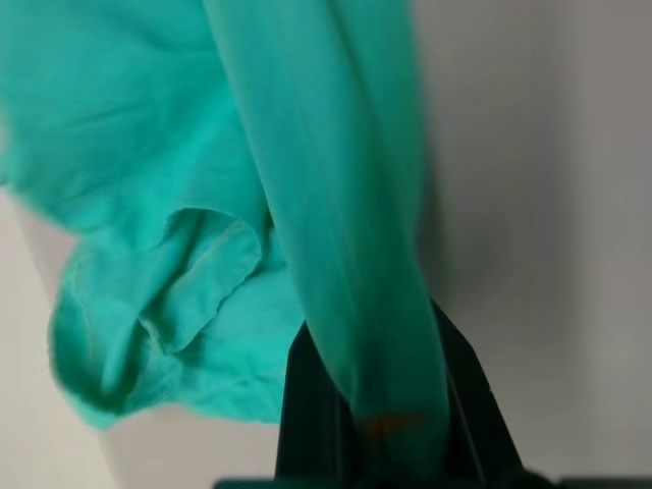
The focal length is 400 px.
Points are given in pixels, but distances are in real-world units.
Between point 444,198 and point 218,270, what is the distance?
0.269 feet

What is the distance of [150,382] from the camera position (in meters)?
0.171

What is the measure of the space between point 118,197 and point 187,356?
2.66 inches

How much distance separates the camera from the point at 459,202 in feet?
0.432

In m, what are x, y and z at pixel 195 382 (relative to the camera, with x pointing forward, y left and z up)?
(0.163, 0.053, -0.056)

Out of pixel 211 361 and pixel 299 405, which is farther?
pixel 211 361

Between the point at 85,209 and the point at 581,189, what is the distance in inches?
6.78

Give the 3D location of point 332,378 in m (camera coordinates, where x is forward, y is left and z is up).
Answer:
(0.064, -0.001, -0.021)

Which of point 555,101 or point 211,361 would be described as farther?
point 211,361

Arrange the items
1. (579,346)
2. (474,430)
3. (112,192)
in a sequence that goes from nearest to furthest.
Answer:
(474,430) < (579,346) < (112,192)

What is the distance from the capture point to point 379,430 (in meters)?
0.063

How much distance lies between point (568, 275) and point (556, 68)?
0.204 feet

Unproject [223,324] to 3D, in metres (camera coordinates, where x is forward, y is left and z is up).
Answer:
(0.147, 0.037, -0.029)

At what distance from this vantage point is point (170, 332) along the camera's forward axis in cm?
15.7

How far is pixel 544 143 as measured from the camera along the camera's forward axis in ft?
0.396

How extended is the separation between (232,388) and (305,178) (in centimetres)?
11.9

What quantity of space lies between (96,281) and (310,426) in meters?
0.140

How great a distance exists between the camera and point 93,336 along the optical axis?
6.87 inches

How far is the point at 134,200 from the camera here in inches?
5.82

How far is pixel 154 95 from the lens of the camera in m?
0.129

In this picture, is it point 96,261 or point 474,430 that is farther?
point 96,261

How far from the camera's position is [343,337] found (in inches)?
2.52

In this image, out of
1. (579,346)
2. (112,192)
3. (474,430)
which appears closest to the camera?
(474,430)
